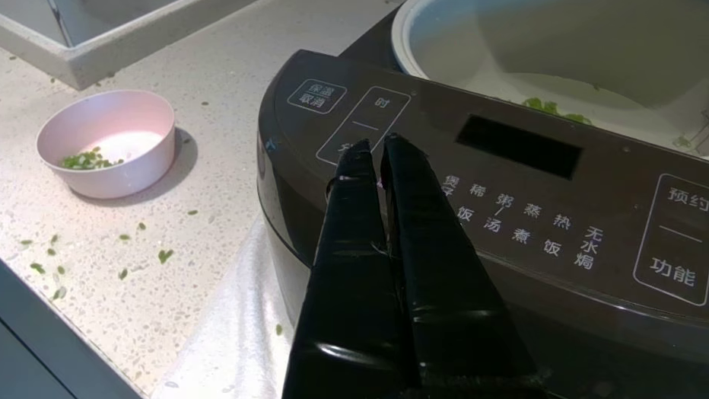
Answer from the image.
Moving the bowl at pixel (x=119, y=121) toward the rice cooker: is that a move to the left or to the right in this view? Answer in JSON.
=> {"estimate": "right"}
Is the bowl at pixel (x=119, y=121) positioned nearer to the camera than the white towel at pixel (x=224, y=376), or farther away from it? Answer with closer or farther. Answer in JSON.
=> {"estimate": "farther"}
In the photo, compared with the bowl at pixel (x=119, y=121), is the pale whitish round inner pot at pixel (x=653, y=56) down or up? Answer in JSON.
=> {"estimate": "up"}
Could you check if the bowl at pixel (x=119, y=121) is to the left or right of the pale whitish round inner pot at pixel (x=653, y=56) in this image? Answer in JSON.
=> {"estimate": "left"}
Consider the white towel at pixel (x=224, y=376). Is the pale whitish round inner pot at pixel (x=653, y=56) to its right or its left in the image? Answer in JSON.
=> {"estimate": "right"}
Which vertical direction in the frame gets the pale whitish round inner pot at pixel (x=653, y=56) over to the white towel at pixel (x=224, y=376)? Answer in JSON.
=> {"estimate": "down"}
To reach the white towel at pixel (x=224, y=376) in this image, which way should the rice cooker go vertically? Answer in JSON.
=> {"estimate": "down"}
